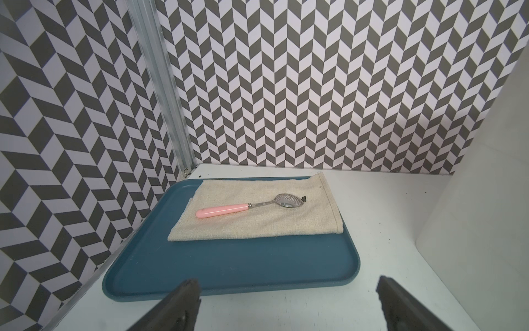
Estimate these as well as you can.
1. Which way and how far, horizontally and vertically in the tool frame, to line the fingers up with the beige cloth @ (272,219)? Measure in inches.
left: 0.4 in / down: 4.1 in
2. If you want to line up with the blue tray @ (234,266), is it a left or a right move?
left
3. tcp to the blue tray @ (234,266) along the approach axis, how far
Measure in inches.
~4.2 in
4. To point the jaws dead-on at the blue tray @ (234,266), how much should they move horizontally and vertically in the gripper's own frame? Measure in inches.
left: 2.3 in / down: 4.8 in
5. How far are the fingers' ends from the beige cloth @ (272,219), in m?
~0.201 m
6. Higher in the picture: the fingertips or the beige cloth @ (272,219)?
the beige cloth @ (272,219)
